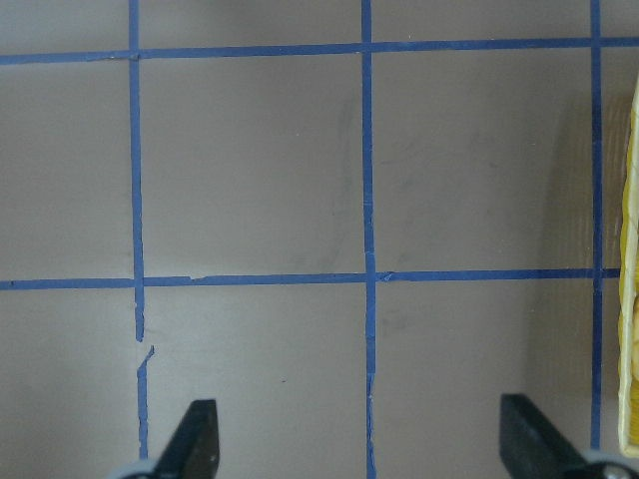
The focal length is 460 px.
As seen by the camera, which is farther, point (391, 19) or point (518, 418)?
point (391, 19)

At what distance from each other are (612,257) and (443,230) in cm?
17.6

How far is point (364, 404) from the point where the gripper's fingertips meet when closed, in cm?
34.7

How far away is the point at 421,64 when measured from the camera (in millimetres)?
472

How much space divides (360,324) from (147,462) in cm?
27.0

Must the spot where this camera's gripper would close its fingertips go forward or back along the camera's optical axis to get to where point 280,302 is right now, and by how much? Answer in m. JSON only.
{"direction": "forward", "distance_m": 0.323}

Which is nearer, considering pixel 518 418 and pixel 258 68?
pixel 518 418

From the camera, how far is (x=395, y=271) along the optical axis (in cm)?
48.1

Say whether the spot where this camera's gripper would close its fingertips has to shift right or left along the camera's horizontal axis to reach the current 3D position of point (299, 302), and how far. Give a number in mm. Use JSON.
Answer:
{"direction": "left", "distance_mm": 35}

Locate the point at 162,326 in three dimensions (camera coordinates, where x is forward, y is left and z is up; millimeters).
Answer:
(485, 166, -90)

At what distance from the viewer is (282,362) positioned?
19.12 inches

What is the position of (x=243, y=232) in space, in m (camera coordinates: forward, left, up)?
(0.481, 0.081, 0.010)

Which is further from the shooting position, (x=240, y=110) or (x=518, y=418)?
(x=240, y=110)

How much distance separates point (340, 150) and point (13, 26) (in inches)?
14.28

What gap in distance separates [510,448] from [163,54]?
476 mm

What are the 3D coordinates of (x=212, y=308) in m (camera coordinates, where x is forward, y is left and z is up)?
(0.484, 0.113, -0.071)

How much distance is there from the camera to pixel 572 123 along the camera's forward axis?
0.472 m

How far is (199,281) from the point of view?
483 millimetres

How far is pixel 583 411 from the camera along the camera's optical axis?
483 mm

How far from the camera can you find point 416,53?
1.547 ft

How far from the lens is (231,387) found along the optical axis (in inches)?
19.19

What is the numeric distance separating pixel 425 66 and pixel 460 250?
192mm

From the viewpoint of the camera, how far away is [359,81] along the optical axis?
47.3 centimetres

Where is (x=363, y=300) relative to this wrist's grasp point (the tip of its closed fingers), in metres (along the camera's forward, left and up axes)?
(0.322, -0.033, -0.004)

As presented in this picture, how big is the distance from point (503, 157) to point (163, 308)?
0.386m
